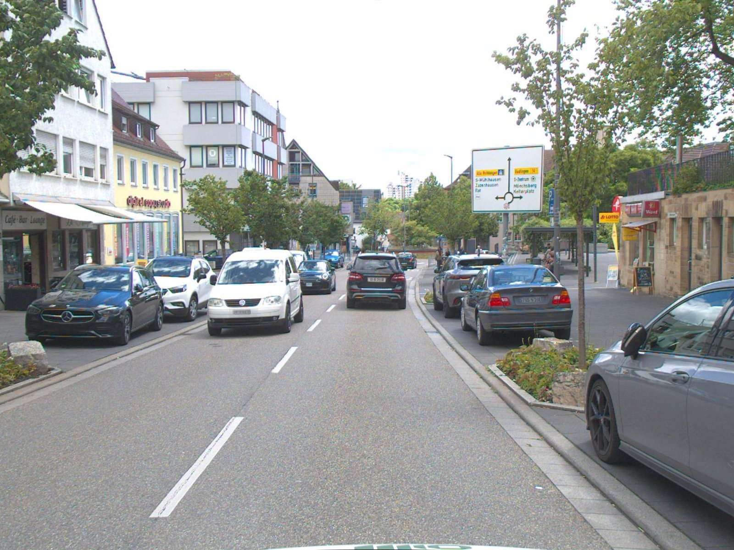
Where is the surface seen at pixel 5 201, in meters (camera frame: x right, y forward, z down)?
(-10.30, 21.20, -1.99)

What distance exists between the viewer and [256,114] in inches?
2838

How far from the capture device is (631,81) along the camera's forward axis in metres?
9.19

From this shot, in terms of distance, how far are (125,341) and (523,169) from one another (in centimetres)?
1392

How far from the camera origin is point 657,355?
5.15 meters

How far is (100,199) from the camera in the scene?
2853 cm

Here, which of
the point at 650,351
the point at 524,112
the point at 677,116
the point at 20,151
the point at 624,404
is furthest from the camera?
the point at 677,116

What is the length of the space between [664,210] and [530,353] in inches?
655

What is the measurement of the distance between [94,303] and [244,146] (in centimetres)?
5359

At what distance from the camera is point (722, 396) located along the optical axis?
4.10m

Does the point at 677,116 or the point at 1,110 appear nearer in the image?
the point at 1,110

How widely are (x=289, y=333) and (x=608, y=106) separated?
29.8ft

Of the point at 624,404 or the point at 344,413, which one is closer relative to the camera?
the point at 624,404

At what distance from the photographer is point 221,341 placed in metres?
14.8

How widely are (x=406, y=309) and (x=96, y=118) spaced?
46.4 feet

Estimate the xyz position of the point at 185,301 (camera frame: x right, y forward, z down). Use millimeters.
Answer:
(-4690, 19210, 663)

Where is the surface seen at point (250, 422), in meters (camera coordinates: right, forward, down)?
(-1.15, 7.29, 1.38)

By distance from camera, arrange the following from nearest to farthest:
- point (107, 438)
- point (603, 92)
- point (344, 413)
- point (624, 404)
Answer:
point (624, 404)
point (107, 438)
point (344, 413)
point (603, 92)

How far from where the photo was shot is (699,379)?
4.36 meters

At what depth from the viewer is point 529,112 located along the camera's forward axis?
32.6 ft

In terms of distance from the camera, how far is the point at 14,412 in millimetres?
8176

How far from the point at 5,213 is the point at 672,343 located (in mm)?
21516

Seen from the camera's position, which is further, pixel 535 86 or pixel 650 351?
pixel 535 86
